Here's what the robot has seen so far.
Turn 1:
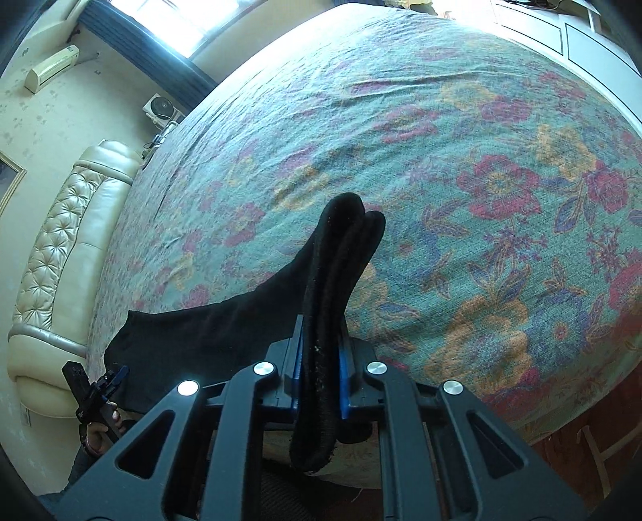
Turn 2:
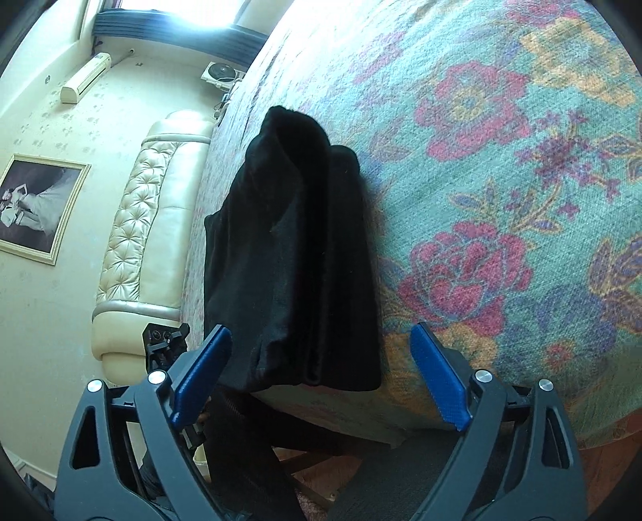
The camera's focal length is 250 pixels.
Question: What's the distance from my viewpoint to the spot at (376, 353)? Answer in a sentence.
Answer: Seen from the camera, the spot at (376, 353) lies at a depth of 0.140 m.

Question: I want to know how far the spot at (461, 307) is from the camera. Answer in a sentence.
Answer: Along the camera's viewing axis, the spot at (461, 307) is 0.107 m out.

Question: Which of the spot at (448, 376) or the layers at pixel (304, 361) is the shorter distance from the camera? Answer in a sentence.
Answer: Between the spot at (448, 376) and the layers at pixel (304, 361), the one more in the foreground is the spot at (448, 376).

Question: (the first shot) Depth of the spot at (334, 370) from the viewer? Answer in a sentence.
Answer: The spot at (334, 370) lies at roughly 0.086 m from the camera.

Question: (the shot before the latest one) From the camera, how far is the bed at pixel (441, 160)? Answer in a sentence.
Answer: The bed at pixel (441, 160) is at a depth of 0.208 m.

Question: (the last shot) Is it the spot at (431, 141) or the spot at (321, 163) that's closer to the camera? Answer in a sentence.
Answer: Between the spot at (321, 163) and the spot at (431, 141), the nearer to the camera turns out to be the spot at (431, 141).

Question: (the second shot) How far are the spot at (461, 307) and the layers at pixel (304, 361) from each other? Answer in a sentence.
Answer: The spot at (461, 307) and the layers at pixel (304, 361) sit about 0.097 m from each other.

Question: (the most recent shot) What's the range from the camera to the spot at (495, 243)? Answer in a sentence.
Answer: From the lens, the spot at (495, 243) is about 0.096 m away.

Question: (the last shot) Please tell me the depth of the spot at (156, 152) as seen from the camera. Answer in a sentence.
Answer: The spot at (156, 152) has a depth from the camera of 1.422 m.

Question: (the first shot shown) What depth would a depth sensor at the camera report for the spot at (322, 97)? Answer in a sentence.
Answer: In camera coordinates, the spot at (322, 97) has a depth of 0.365 m.

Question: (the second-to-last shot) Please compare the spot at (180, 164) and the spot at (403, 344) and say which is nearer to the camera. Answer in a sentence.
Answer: Comparing how far the spot at (180, 164) and the spot at (403, 344) are from the camera, the nearer is the spot at (403, 344).

